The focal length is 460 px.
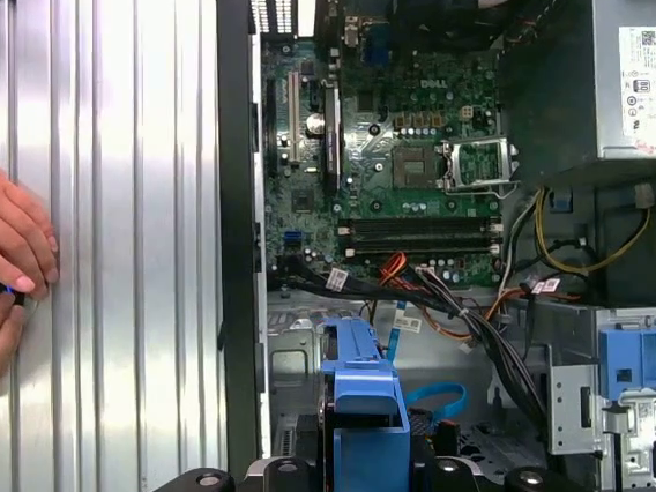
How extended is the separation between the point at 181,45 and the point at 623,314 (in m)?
0.453

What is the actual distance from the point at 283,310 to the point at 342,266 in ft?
0.236

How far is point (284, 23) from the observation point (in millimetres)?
422

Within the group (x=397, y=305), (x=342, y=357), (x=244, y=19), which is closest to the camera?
(x=342, y=357)

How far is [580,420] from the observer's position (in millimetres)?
307

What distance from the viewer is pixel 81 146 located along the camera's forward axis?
45.1cm

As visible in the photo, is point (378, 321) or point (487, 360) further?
point (487, 360)

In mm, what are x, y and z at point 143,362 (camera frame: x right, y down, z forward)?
(-180, 114, 445)

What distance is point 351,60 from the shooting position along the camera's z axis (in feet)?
1.486

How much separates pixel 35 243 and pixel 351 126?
31.5 centimetres

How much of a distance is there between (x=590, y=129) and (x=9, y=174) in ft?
1.680

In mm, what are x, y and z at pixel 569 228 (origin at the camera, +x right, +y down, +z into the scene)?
(250, -18, 471)

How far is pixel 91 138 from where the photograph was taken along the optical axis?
45.2cm

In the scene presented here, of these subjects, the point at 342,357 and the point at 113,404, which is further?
the point at 113,404

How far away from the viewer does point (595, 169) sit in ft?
1.161

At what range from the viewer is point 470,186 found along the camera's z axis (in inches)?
17.47

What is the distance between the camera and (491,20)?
0.379m

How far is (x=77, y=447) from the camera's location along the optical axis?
439 mm

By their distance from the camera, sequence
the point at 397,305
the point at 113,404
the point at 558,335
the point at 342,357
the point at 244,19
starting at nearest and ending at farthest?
the point at 342,357, the point at 244,19, the point at 558,335, the point at 397,305, the point at 113,404

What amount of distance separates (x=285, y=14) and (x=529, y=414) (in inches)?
15.19

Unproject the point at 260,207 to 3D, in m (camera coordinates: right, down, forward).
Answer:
(-0.043, -0.024, 0.293)

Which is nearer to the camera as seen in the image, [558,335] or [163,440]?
[558,335]

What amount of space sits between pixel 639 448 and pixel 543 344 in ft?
0.321
